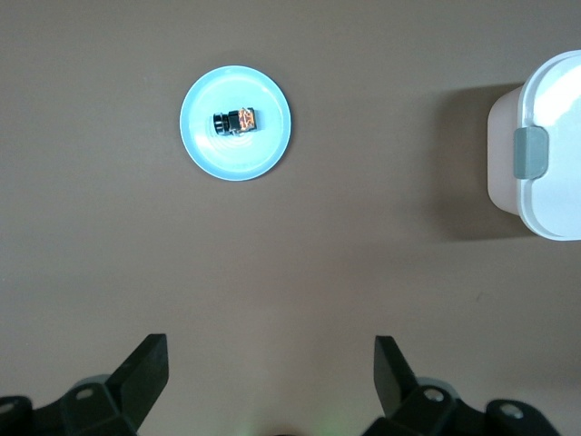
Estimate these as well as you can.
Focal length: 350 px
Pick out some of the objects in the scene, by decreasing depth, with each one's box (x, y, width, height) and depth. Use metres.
light blue plate: [180, 65, 111, 116], 0.600 m
white plastic container: [487, 50, 94, 191], 0.442 m

